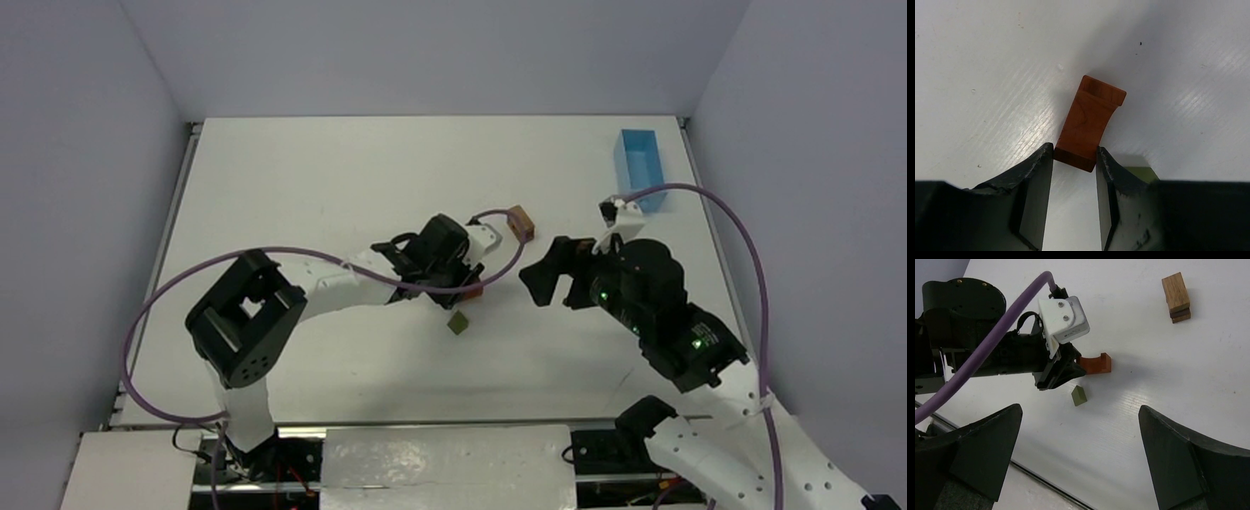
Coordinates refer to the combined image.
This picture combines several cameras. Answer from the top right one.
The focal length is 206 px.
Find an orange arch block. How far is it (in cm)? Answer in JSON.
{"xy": [1090, 117], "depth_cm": 14.6}
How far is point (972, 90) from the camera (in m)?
0.162
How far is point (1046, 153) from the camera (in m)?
0.124
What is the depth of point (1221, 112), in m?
0.162
